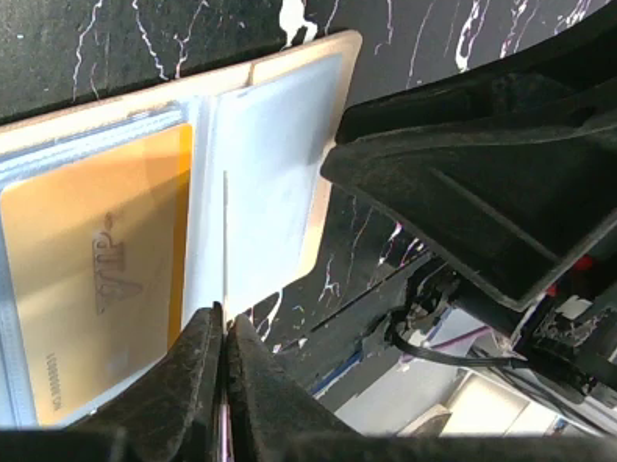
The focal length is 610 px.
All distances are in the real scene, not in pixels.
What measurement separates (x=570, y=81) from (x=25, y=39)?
0.162 meters

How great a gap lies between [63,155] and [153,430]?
0.079 meters

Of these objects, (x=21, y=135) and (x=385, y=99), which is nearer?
(x=21, y=135)

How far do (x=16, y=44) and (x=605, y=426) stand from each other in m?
0.749

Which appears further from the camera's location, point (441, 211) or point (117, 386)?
point (441, 211)

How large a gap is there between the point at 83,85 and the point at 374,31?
4.81 inches

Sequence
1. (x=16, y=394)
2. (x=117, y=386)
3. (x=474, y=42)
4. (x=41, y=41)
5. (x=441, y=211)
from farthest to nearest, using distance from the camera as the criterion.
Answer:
(x=474, y=42) → (x=441, y=211) → (x=117, y=386) → (x=16, y=394) → (x=41, y=41)

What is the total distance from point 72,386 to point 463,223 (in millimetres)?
135

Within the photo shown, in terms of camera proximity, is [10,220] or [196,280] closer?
[10,220]

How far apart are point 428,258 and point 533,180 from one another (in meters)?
0.256

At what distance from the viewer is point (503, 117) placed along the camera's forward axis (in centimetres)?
18.9

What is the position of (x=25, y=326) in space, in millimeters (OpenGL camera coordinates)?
(-70, -24, -145)

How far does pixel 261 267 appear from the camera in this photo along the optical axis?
232 millimetres

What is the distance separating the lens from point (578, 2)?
1.322 feet

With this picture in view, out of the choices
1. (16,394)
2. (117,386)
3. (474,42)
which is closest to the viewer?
(16,394)

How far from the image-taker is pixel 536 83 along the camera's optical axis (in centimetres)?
20.3

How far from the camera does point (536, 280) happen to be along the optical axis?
20.2 centimetres

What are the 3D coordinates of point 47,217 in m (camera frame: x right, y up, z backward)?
(-0.060, 0.003, -0.134)

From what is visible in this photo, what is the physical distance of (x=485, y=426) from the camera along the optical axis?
2.835 ft

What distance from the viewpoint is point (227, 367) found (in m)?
0.107

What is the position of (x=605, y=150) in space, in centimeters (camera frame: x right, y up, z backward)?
(8.2, 2.2, -18.1)

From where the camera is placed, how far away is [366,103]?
22.5 cm

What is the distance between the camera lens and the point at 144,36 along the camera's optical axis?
14.2 cm
